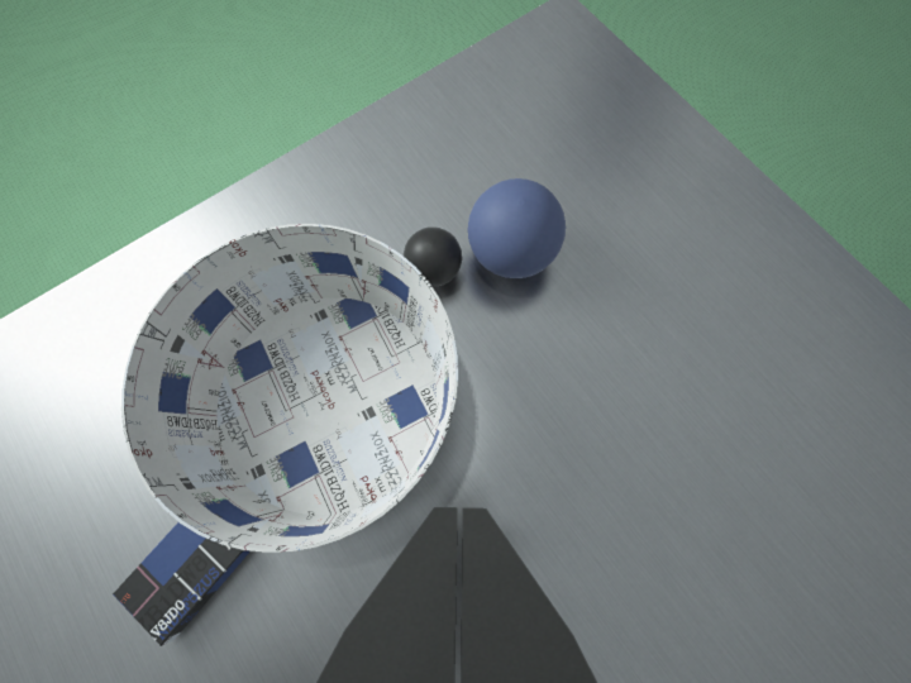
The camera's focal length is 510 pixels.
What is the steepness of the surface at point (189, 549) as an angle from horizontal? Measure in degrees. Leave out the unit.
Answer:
0
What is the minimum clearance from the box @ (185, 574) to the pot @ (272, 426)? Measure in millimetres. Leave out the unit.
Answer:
21
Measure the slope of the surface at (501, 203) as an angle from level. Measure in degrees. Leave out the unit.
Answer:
23
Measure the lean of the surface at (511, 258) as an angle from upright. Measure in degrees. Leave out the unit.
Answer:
25
